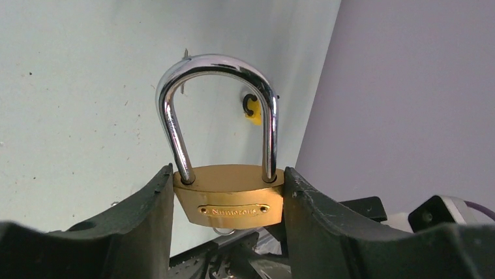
Prompt: Could a parallel gripper set to 90 mm close around the brass padlock at <229, 195>? Reply YES or NO.
Response: YES

Prompt: Using depth, how far is the steel shackle at <210, 64> from the brass padlock at <229, 195>? In mm, please.
Response: Approximately 64 mm.

Prompt: Can you tell how far the brass padlock at <229, 195> is from the camera? In mm, please.
Response: The depth is 132 mm.

Prompt: How far off is the steel shackle at <210, 64> from whoever took this picture? In mm, please.
Response: The depth is 93 mm.

